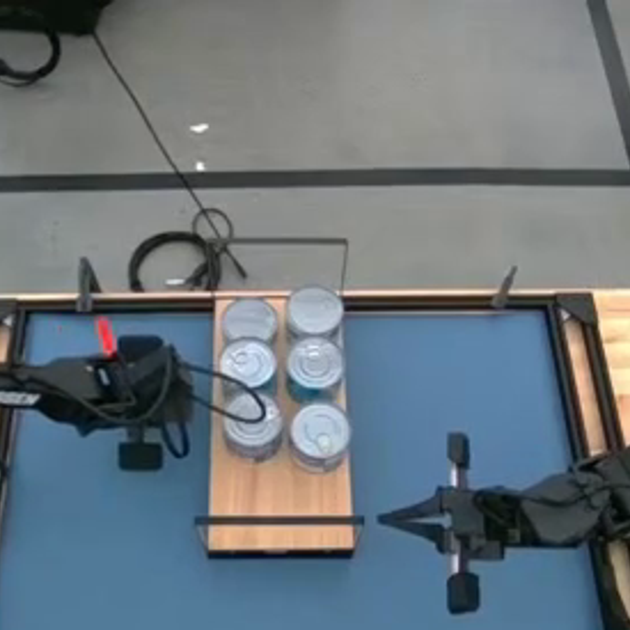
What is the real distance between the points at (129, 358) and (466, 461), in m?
0.49
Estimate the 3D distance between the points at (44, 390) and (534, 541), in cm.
53.9
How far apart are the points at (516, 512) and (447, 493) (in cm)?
7.1
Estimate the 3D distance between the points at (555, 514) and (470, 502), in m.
0.08
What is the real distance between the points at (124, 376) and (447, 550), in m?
0.43
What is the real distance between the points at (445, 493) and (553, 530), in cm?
13.5
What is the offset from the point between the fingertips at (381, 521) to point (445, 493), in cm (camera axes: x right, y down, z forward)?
6.2, -3.4, -3.4
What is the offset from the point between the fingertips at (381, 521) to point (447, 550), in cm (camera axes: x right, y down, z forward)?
6.3, 2.5, -4.1
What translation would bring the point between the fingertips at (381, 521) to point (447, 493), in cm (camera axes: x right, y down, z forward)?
6.5, -3.4, -3.5
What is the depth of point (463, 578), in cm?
73.3
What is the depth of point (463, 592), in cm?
73.0
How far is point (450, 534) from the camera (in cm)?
76.0
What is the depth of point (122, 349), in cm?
100.8
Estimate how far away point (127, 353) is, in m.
1.01
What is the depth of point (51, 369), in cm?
82.1
